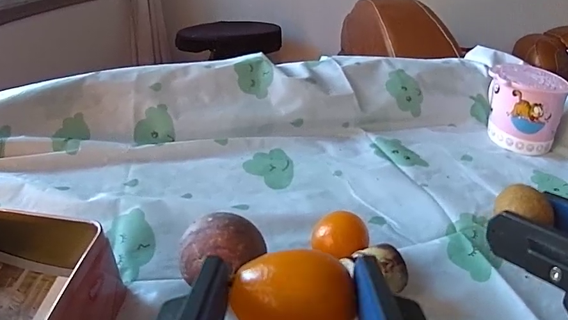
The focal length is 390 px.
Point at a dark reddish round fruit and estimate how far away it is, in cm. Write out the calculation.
Pixel: (228, 237)
Edges: (180, 253), (261, 236)
Size in the image = √((261 - 180)² + (253 - 236)²) = 83 px
Real size ≈ 4.4 cm
Distance from the camera = focal length × real size / size in the image = 390 × 4.4 / 83 = 20.7 cm
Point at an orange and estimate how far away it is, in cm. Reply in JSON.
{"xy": [292, 300], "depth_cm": 10.3}
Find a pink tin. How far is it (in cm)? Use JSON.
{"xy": [526, 98], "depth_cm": 35.5}
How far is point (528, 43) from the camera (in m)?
2.120
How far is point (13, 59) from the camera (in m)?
1.216
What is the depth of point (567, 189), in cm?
31.5
